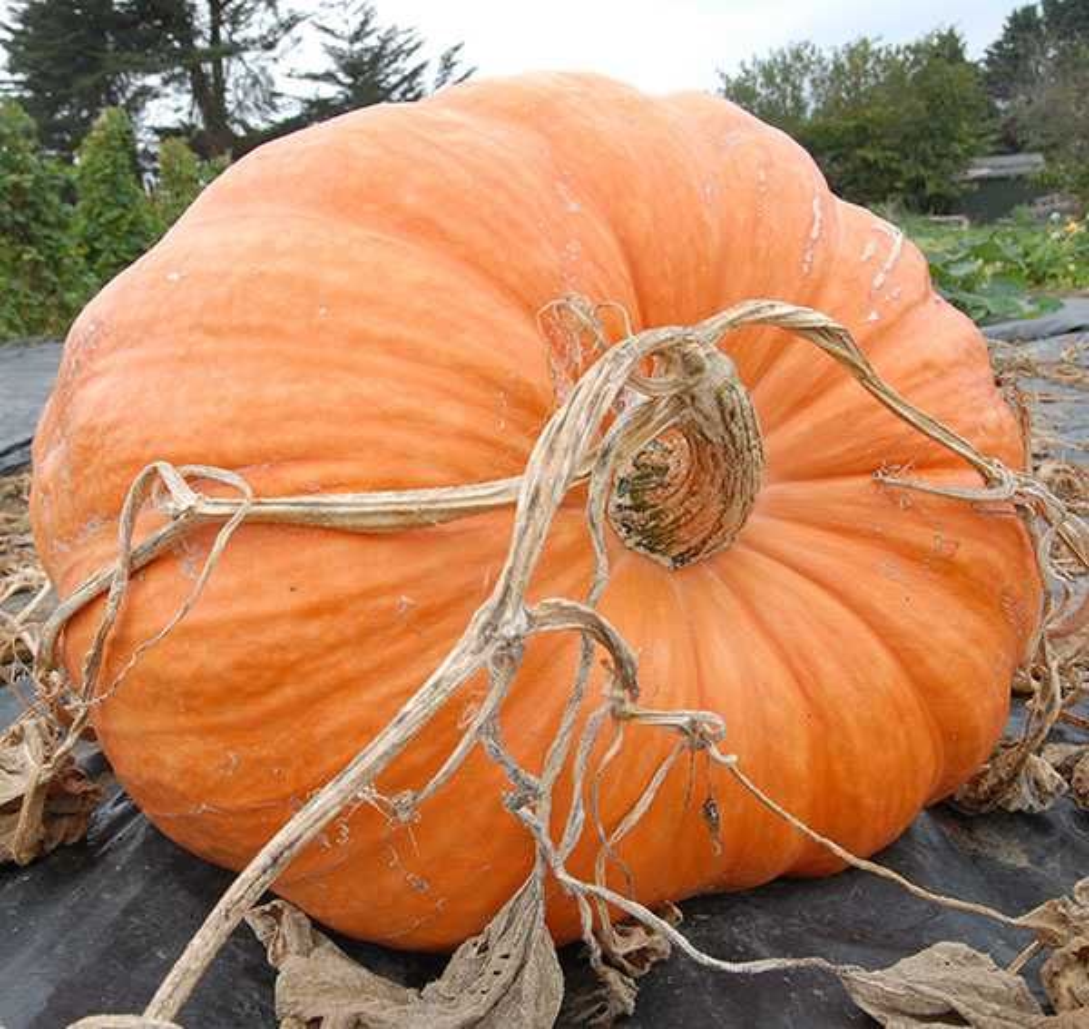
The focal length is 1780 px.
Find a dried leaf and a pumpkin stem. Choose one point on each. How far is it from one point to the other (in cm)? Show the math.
Dried leaf: at (1011, 783), depth ≈ 158.3 cm
Pumpkin stem: at (692, 465), depth ≈ 147.3 cm
Difference across the image ≈ 40.5 cm
Depth difference = 158.3 − 147.3 = 11.0 cm
Straight-line distance = √(difference across the image² + depth difference²) = √(40.5² + 11.0²) = 42.0 cm
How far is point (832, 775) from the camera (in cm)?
149.4
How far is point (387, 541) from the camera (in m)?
1.433
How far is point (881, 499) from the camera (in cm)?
151.6
